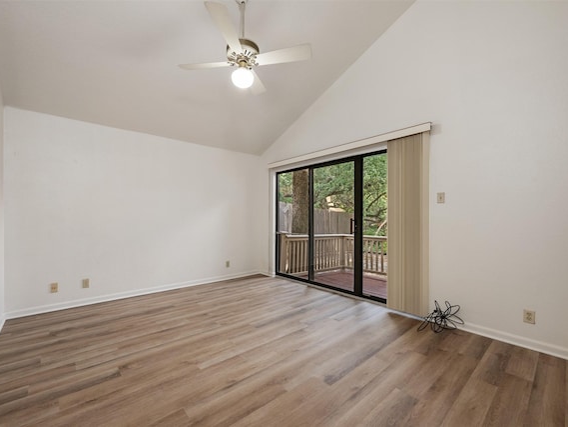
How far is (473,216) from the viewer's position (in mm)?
2639

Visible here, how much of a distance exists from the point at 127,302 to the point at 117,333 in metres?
0.99

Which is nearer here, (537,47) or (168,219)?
(537,47)

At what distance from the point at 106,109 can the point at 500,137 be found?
435 centimetres

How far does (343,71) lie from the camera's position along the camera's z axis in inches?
145

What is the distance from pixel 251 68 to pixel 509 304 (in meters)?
3.11

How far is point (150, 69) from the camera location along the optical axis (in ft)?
9.37

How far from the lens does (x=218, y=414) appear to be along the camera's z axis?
1497 millimetres

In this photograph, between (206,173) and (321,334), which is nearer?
(321,334)

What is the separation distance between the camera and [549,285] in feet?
7.47

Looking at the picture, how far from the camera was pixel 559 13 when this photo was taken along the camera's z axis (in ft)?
7.35

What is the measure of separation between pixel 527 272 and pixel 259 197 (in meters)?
3.97

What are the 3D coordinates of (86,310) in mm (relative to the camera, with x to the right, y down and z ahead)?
(-2401, 1174, 3061)

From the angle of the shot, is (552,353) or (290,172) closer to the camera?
(552,353)

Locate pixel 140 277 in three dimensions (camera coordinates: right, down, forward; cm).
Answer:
(-210, 93, 370)

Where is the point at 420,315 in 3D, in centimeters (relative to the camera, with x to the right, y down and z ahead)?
(150, 112, 290)

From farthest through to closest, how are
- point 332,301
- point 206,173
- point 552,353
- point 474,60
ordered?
point 206,173 → point 332,301 → point 474,60 → point 552,353

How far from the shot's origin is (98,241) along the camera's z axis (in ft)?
11.1

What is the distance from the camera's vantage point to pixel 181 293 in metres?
3.79

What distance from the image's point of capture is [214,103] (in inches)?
142

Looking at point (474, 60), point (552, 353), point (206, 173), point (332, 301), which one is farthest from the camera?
point (206, 173)

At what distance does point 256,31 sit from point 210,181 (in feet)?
8.01

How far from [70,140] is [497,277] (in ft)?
16.4
